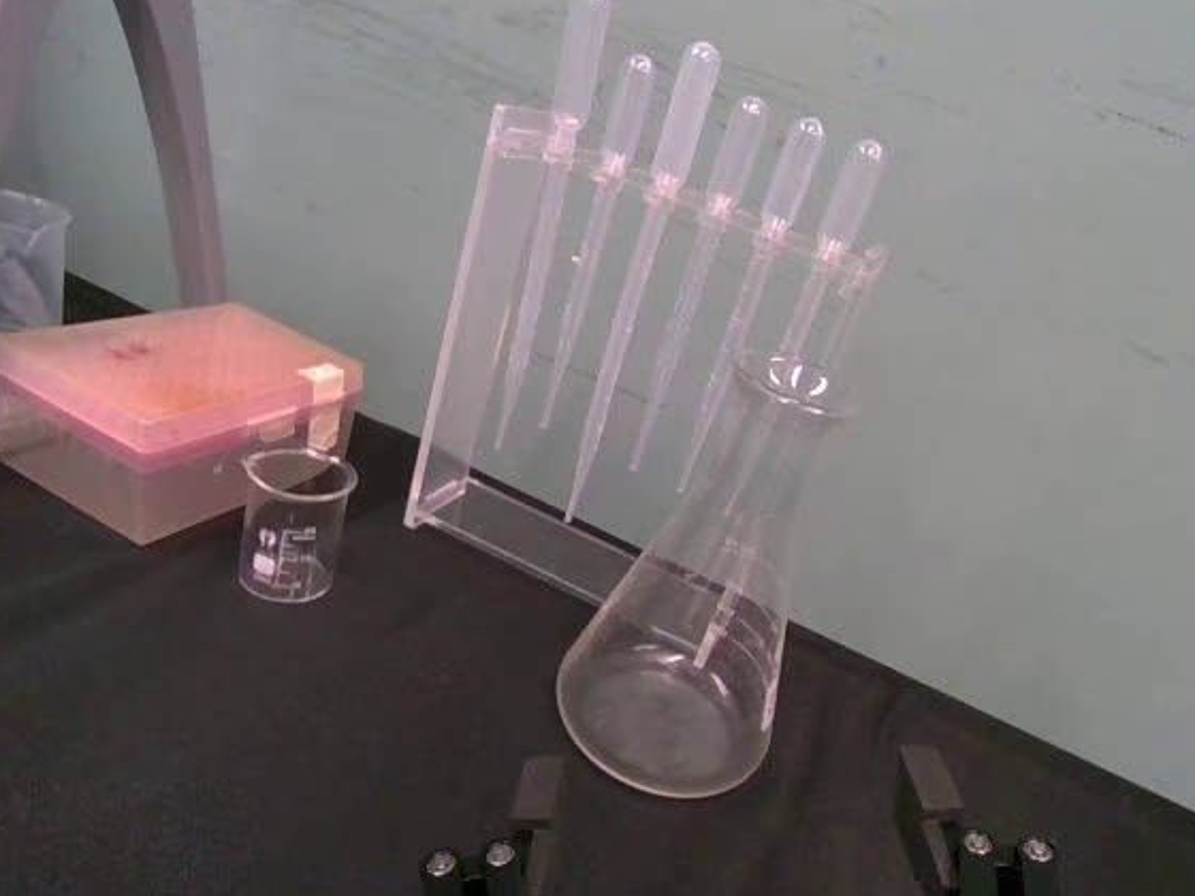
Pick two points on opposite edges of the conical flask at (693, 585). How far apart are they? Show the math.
Actual span ~ 15.9 cm
Endpoints: (643, 791), (751, 353)
Apparent span = sqrt((751 - 643)**2 + (791 - 353)**2) = 451 px
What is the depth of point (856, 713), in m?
0.378
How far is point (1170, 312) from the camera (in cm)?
55.3
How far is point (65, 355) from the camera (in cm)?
32.6
